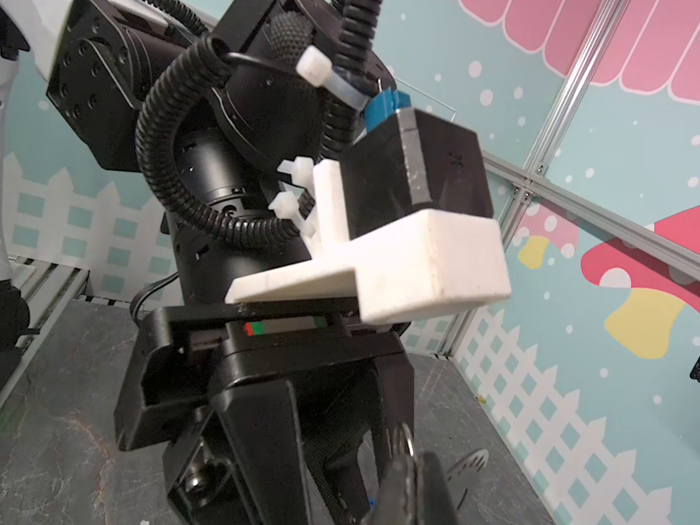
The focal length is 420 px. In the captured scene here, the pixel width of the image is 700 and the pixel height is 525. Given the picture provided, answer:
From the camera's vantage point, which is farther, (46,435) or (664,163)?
(664,163)

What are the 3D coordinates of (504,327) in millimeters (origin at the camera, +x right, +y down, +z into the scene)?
(334, 129, 857)

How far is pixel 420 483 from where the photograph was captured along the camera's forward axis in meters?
0.082

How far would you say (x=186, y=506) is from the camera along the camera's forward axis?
15.3 centimetres

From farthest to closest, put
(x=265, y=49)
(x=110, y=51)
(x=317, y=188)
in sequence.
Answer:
1. (x=110, y=51)
2. (x=265, y=49)
3. (x=317, y=188)

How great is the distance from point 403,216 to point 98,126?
0.616ft

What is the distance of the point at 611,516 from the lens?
572 mm

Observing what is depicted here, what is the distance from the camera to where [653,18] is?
2.191 ft

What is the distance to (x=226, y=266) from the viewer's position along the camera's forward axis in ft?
0.597

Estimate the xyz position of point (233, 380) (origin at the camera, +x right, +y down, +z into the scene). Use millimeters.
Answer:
(-34, 33, 135)

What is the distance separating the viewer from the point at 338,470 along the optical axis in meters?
0.183

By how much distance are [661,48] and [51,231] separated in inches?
41.30

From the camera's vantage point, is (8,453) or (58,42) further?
(8,453)

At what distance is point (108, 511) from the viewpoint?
446 millimetres

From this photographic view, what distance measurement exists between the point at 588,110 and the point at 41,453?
953 mm

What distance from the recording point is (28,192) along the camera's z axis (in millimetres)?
700

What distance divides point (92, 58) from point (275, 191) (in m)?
0.110

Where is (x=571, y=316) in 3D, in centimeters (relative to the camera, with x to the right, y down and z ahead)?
(40.3, 9.2, 70.5)

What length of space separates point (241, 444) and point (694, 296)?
652mm

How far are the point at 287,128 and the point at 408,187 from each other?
4.09 inches

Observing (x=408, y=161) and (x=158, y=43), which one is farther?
(x=158, y=43)

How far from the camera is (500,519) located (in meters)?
0.581

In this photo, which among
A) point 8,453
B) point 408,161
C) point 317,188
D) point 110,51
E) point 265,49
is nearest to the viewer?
point 408,161
